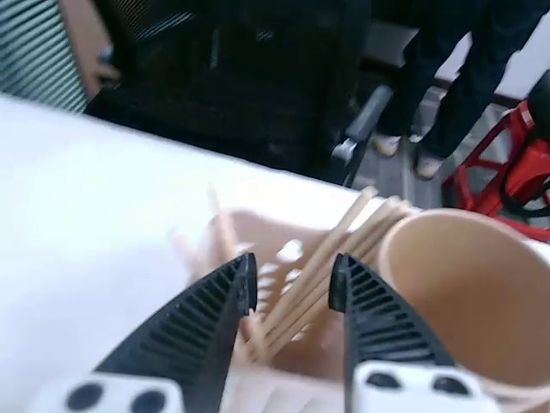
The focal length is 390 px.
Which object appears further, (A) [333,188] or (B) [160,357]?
(A) [333,188]

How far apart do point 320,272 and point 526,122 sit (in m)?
1.212

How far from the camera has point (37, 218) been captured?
0.331 metres

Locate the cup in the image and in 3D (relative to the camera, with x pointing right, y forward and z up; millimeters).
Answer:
[464,275], at (79, 168, -30)

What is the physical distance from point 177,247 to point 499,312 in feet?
0.828

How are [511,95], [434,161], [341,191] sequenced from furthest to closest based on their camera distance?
1. [511,95]
2. [434,161]
3. [341,191]

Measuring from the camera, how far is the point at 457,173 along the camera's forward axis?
56.23 inches

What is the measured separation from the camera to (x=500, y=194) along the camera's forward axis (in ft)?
4.071

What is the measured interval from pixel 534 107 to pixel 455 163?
0.475 m

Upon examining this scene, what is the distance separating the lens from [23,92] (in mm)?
896

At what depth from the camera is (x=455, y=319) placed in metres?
0.174

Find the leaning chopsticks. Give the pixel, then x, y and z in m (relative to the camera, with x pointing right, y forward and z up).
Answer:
(344, 233), at (0.029, 0.177, -0.012)

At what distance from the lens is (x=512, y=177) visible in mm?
1193

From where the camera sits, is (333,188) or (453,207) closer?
(333,188)

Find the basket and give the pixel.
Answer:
[309,346]

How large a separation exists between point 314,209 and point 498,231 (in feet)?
0.794

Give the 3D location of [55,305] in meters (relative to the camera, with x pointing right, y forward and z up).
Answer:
(-0.167, 0.288, -0.073)

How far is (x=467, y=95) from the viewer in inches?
48.29

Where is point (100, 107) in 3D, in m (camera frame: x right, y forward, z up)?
(-0.341, 0.735, 0.187)

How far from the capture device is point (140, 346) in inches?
3.46
